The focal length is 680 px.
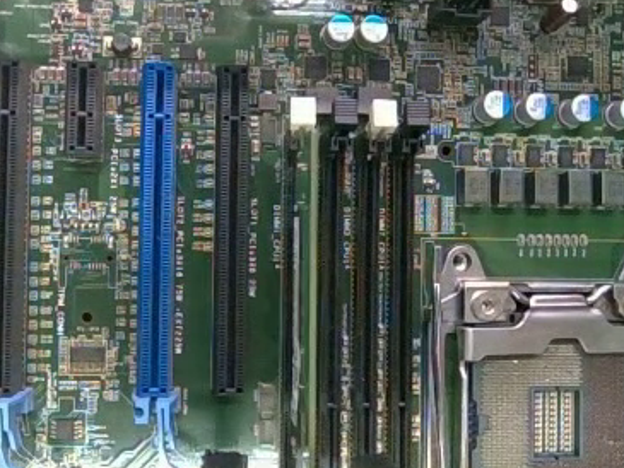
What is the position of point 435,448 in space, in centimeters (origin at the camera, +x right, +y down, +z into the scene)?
(3.6, 6.2, 19.9)

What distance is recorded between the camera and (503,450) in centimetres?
20.1

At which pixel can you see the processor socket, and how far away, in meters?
(553, 397), 0.204 meters

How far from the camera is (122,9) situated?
0.625 feet

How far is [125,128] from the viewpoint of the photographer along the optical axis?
0.190 meters

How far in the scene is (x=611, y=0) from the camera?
21.2cm

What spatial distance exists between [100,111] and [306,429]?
10.7cm

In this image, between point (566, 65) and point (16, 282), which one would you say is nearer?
point (16, 282)

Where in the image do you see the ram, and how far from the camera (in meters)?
(305,321), 0.193 meters

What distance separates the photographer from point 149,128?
0.601 feet

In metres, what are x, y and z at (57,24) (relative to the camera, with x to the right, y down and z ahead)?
(-0.073, -0.060, 0.188)

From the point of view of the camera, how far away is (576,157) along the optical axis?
0.209m

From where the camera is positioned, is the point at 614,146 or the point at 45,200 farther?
the point at 614,146

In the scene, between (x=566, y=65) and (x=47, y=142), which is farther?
(x=566, y=65)

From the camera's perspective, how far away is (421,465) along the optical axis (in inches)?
7.82

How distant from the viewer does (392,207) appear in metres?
0.197

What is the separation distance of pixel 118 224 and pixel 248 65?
2.34 inches

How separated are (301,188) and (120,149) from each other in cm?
5.3
